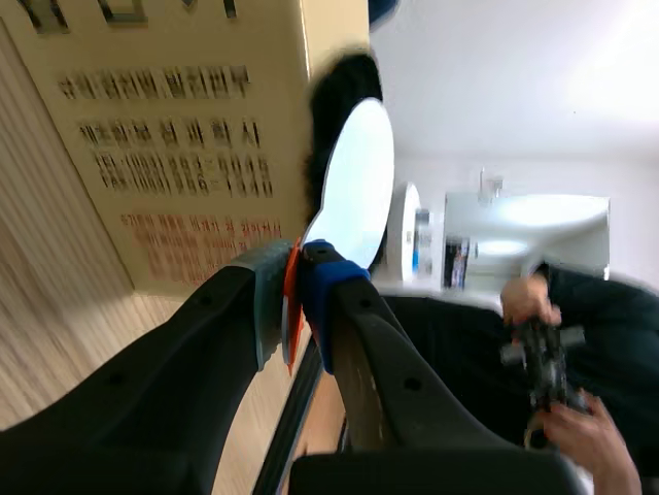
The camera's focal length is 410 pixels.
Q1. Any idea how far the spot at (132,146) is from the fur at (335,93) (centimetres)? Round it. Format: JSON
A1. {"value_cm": 8}

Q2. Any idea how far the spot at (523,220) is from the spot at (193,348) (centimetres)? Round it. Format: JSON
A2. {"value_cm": 272}

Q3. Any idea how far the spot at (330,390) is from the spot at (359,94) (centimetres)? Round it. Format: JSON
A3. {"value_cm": 52}

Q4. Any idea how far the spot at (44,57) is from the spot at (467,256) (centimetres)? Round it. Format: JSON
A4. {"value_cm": 274}

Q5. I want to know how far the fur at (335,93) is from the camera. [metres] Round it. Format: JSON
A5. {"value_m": 0.13}

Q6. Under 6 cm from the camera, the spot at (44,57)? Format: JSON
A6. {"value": false}

